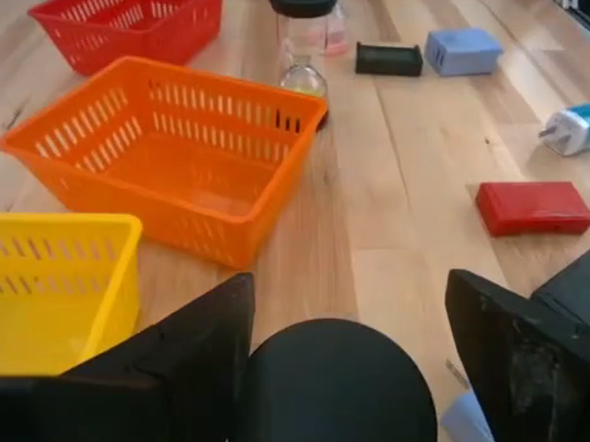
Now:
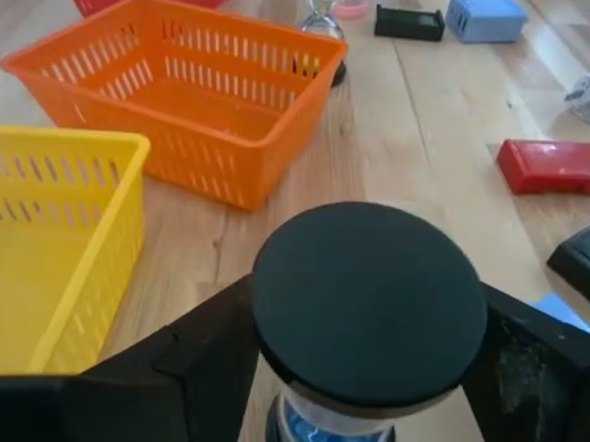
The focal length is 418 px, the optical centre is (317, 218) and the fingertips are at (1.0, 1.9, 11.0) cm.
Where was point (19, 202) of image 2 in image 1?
[20, 277]
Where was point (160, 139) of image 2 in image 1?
[151, 211]
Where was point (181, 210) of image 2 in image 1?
[175, 270]
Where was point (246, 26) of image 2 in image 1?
[230, 85]
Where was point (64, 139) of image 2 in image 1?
[60, 223]
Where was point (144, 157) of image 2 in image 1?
[138, 236]
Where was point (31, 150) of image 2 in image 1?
[28, 233]
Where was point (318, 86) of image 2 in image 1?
[301, 145]
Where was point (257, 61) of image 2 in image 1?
[242, 116]
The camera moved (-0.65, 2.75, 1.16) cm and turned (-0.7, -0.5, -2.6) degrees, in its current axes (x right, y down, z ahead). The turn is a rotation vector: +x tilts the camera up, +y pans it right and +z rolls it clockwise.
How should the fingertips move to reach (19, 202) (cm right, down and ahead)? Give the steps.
In image 1: (20, 277)
Lens distortion: small
Corrected for the turn = (20, 277) rotated by (0.7, 0.5, 2.6) degrees = (24, 258)
Parallax in y = 258 - 202 = 56 px
Pixels from centre = 258 - 218 = 40 px
Depth = (focal length · move down - pixels from centre · move ahead) / parallax = (418 · 2.75 - 40 · 1.16) / 56 = (1149.5 - 46.4) / 56 = 1103.1 / 56 = 19.7 cm
Right of the camera ≈ -14.3 cm
Down from the camera ≈ -0.8 cm
From the fingertips = (right, down, depth) - fingertips = (-14.3, -0.8, 19.7) - (1.0, 1.9, 11.0) = (-15.3, -2.7, 8.7) cm
Is that point where the fingertips would close? no
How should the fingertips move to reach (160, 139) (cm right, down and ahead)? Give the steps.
In image 1: (151, 211)
Lens distortion: small
Corrected for the turn = (151, 211) rotated by (0.7, 0.5, 2.6) degrees = (156, 199)
Parallax in y = 199 - 139 = 60 px
Pixels from centre = 199 - 218 = -19 px
Depth = (focal length · move down - pixels from centre · move ahead) / parallax = (418 · 2.75 - (-19) · 1.16) / 60 = (1149.5 - (-22.04)) / 60 = 1171.54 / 60 = 19.5 cm
Right of the camera = (x - centre x) · depth / focal length = (160 - 317) · 19.5 / 418 = -7.3 cm
Down from the camera = (y - centre y) · depth / focal length = (139 - 218) · 19.5 / 418 = -3.7 cm
From the fingertips = (right, down, depth) - fingertips = (-7.3, -3.7, 19.5) - (1.0, 1.9, 11.0) = (-8.3, -5.6, 8.5) cm
Is that point where the fingertips would close? no
